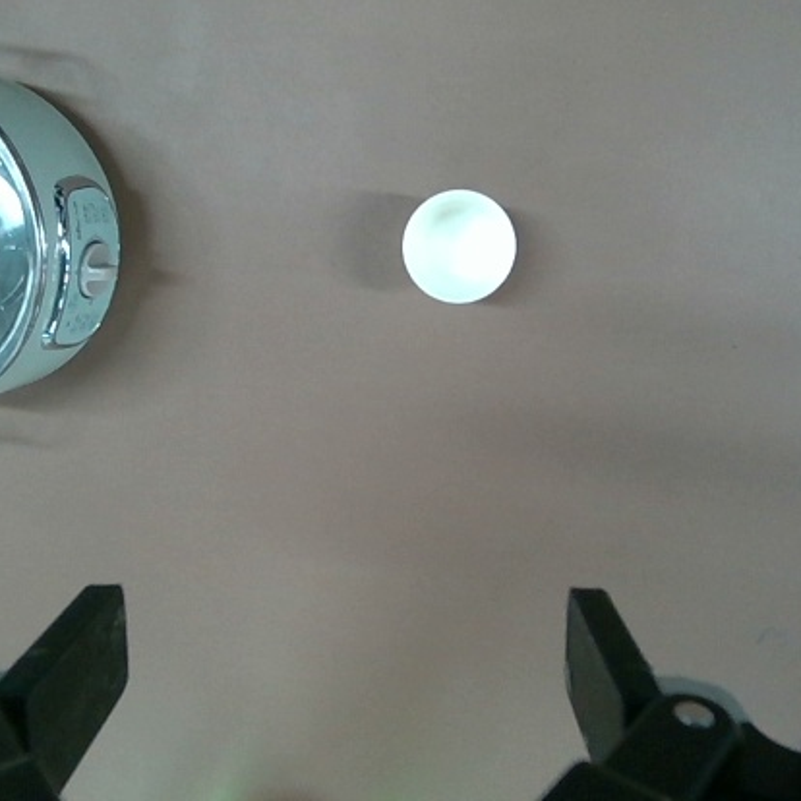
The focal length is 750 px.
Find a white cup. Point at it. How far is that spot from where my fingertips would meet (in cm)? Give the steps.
Where the fingertips would meet: pixel (345, 628), depth ~ 16.4 cm
White cup: pixel (457, 238), depth ~ 52.4 cm
Ahead = object depth - fingertip depth = 52.4 - 16.4 = 36.0 cm
Right of the fingertips ~ 5.5 cm
Down from the fingertips ~ -13.6 cm
Total distance = sqrt(ahead**2 + right**2 + down**2) = sqrt(36.0**2 + 5.5**2 + (-13.6)**2) = 38.9 cm
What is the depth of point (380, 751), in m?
0.684
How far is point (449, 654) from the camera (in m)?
0.662
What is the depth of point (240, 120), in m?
0.586
